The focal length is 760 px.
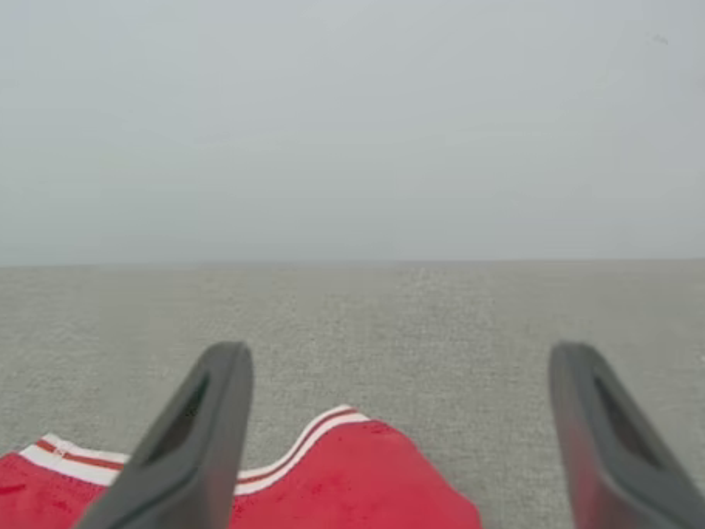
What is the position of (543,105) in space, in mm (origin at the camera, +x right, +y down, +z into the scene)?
(146, -121, 581)

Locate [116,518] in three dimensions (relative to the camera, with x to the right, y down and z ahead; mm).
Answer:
(-23, 25, 75)

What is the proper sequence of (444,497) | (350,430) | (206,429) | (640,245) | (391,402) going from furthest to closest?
(640,245) > (391,402) > (350,430) > (444,497) > (206,429)

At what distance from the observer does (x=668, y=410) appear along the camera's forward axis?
0.313m

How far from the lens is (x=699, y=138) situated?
569 mm

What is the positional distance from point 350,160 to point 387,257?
0.091m

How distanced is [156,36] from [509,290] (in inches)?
14.22

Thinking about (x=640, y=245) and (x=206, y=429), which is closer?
(x=206, y=429)

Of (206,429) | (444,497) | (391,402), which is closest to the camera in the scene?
(206,429)

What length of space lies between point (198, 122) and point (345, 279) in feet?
0.829

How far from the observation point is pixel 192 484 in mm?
80

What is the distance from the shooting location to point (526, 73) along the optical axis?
57.4 centimetres

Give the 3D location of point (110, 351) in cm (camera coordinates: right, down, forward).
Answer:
(-12.7, 4.6, 40.3)

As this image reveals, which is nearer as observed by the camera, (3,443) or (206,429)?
(206,429)

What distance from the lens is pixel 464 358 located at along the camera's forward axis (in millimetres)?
364

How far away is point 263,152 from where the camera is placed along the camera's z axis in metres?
0.642

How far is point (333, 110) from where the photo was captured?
61.5 cm

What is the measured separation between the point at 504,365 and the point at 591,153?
0.971ft

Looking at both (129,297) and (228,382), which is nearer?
(228,382)

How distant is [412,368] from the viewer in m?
0.359

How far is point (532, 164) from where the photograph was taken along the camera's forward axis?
0.603 meters

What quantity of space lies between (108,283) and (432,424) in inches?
10.19

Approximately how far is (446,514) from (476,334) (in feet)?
0.490
